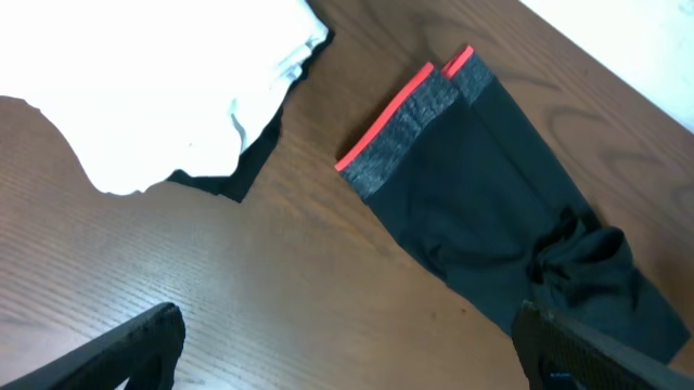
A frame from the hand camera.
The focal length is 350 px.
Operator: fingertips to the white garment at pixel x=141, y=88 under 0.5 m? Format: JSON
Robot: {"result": true}
